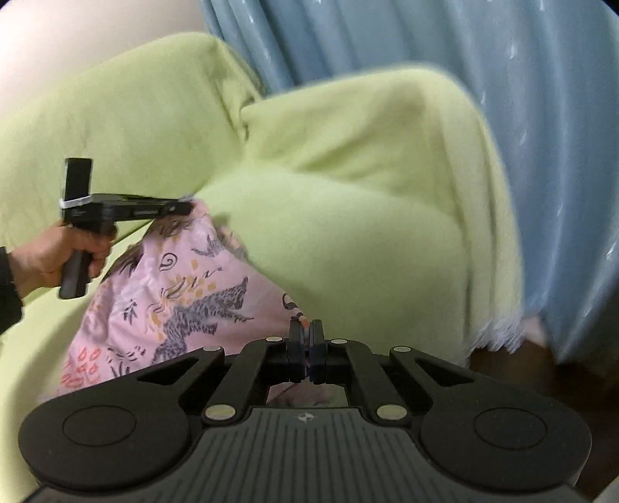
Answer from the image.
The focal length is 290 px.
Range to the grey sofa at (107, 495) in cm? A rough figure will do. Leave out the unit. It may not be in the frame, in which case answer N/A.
N/A

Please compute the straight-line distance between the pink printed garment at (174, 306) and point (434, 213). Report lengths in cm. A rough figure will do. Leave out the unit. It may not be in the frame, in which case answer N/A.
30

